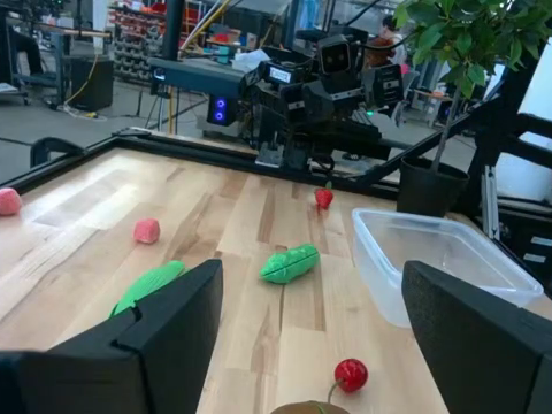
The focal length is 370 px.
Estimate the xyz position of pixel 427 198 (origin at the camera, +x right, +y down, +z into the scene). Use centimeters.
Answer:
(26.4, -1.5, 64.5)

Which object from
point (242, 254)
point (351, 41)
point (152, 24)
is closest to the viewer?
point (242, 254)

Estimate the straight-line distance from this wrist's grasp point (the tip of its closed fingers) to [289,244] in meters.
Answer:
0.401

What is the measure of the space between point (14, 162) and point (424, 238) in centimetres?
279.1

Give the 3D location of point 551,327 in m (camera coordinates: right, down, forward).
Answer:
(0.050, 0.022, 0.066)

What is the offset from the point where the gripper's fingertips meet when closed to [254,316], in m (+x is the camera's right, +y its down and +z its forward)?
(-0.032, 0.085, 0.247)

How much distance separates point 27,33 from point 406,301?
182.86 inches

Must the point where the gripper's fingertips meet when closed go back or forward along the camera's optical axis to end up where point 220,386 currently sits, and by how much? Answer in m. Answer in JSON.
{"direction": "forward", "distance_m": 0.163}

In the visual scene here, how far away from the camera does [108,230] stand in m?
0.450

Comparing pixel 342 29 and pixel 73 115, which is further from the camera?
pixel 73 115

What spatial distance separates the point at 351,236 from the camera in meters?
0.568

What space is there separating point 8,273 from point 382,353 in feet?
1.159

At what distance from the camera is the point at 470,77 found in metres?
0.549

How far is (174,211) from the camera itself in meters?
0.533

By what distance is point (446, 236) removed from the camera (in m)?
0.526

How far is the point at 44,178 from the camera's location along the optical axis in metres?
0.541

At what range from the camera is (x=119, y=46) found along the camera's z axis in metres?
4.316

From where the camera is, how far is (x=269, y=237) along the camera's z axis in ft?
1.693

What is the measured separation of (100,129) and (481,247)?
361.3 centimetres

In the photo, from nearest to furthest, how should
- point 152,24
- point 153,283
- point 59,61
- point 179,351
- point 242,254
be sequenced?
point 179,351, point 153,283, point 242,254, point 59,61, point 152,24

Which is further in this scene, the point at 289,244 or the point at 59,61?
the point at 59,61

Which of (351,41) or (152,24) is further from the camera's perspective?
(152,24)

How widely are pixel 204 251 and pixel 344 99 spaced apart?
316 millimetres

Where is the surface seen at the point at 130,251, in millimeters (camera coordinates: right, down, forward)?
(-163, 50, 418)

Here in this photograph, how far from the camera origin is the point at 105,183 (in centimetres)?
57.6

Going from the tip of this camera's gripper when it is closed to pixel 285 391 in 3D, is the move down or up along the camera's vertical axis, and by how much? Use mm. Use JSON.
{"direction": "down", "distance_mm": 119}

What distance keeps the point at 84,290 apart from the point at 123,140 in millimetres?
483
